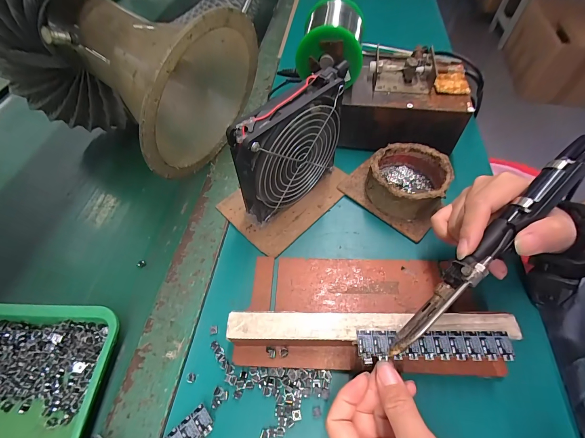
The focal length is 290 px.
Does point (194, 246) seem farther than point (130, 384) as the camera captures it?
Yes

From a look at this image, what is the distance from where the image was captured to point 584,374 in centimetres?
21.6

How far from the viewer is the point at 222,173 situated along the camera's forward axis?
369mm

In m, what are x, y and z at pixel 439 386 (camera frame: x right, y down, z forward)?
(0.115, 0.132, 0.224)

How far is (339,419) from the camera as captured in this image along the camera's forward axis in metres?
0.20

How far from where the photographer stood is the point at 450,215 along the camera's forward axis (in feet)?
0.84

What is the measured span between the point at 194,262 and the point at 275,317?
0.388 feet

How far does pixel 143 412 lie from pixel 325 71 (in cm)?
32.3

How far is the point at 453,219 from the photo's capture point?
0.24 meters

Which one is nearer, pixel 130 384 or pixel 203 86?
pixel 130 384

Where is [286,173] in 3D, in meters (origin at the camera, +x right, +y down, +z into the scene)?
(-0.006, -0.045, 0.285)

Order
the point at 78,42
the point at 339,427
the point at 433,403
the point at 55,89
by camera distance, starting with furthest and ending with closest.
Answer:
1. the point at 55,89
2. the point at 78,42
3. the point at 433,403
4. the point at 339,427

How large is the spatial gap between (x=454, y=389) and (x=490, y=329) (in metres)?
0.06

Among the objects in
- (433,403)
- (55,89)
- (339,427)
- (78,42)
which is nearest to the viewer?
(339,427)

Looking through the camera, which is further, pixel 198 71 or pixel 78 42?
pixel 198 71

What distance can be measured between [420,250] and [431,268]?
26 millimetres

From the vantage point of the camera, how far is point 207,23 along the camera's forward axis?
0.756 ft

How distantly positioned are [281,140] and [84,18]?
0.735ft

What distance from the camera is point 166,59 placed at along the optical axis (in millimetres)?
215

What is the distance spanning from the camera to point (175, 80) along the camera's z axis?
0.34m

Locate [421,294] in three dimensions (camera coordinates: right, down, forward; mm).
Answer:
(119, 70, 264)

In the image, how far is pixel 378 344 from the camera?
211mm

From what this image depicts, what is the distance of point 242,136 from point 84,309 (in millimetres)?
209
